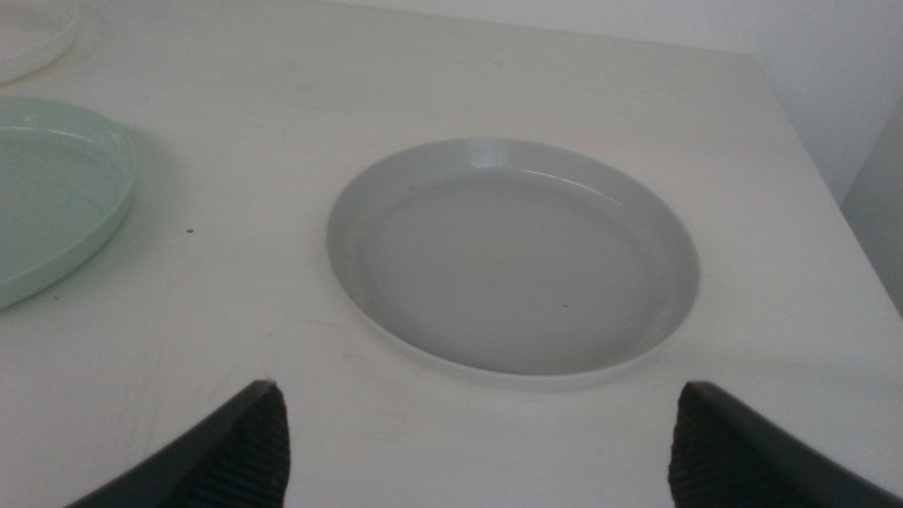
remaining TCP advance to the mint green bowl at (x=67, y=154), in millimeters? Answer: 264
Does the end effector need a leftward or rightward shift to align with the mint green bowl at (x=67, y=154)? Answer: left
